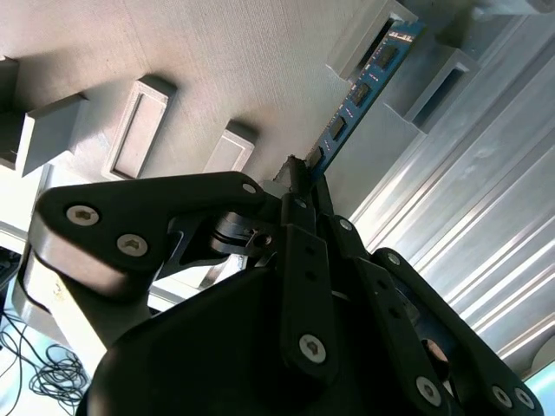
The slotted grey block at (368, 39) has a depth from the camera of 14 cm.
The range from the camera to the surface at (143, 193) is 9 cm.
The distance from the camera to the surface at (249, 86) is 17 cm.
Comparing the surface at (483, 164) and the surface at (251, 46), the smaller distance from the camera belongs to the surface at (251, 46).
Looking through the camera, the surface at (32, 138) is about 15 cm away.
